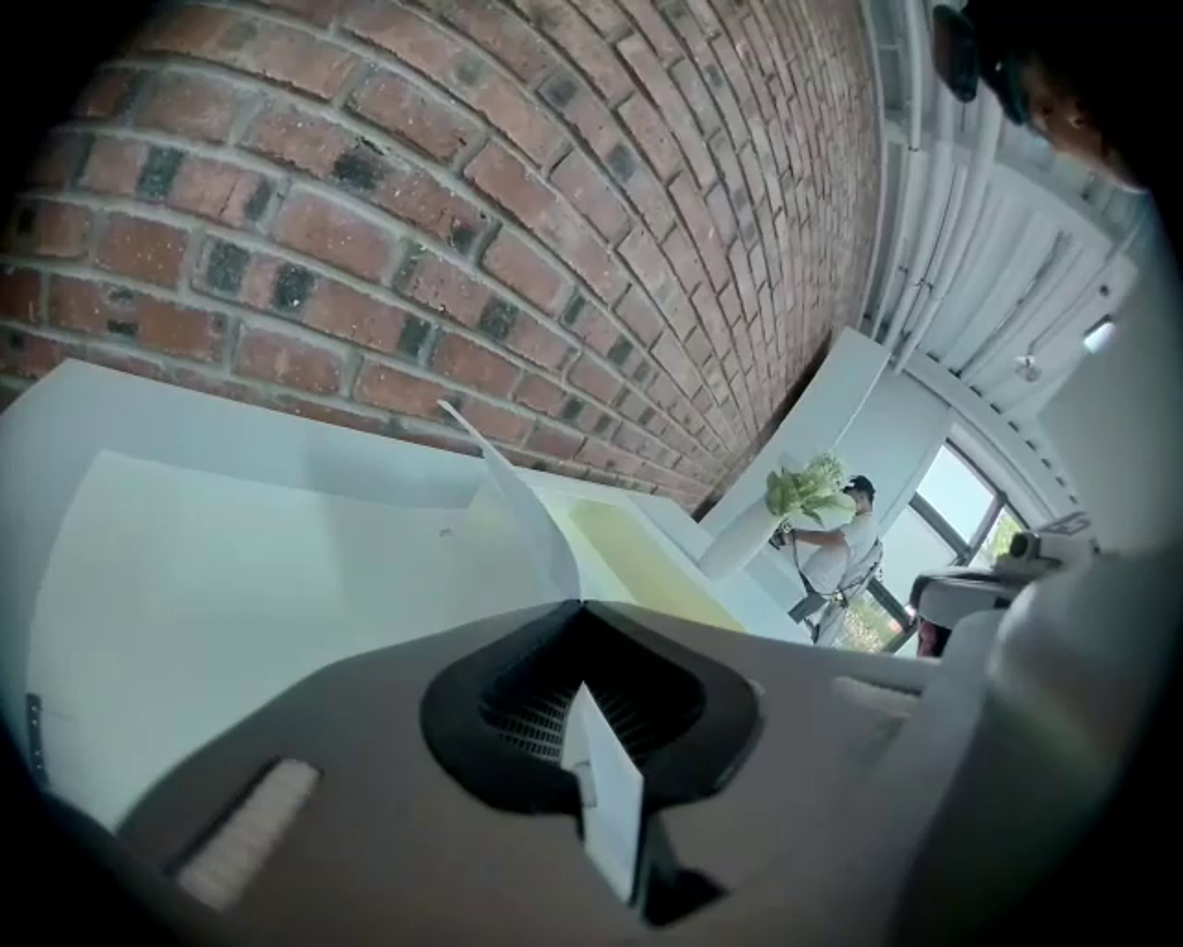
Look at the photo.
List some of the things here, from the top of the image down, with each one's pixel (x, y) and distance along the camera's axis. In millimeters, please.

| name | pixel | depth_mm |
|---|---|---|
| green plant | [812, 491] | 366 |
| white vase | [740, 541] | 465 |
| yellow paper sheet | [634, 557] | 333 |

